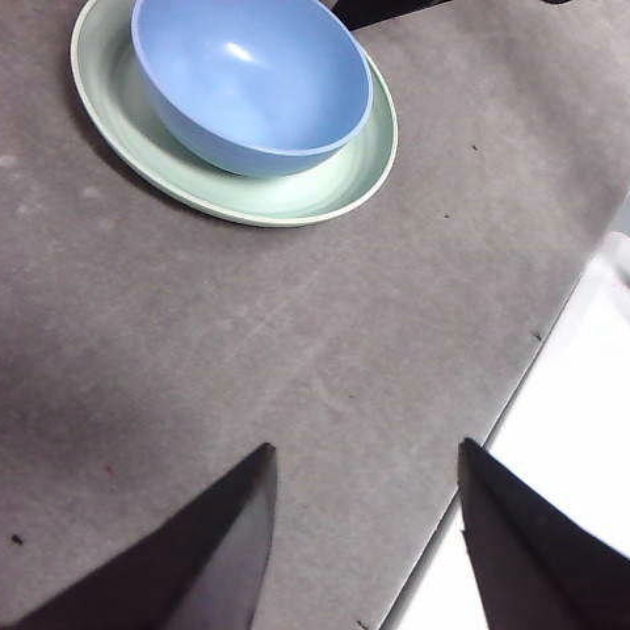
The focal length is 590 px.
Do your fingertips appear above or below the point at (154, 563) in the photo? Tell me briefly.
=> In the photo, the fingertips are above the point at (154, 563).
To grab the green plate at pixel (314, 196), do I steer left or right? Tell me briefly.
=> Looks like left.
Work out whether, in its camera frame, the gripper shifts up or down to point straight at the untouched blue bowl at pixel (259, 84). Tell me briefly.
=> Up in the wrist-cam view.
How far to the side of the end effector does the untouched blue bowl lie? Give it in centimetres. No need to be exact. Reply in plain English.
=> 7 centimetres to the left to line up with the untouched blue bowl.
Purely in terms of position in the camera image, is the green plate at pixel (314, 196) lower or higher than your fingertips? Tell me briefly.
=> In the camera image, the green plate at pixel (314, 196) appears higher than the fingertips.
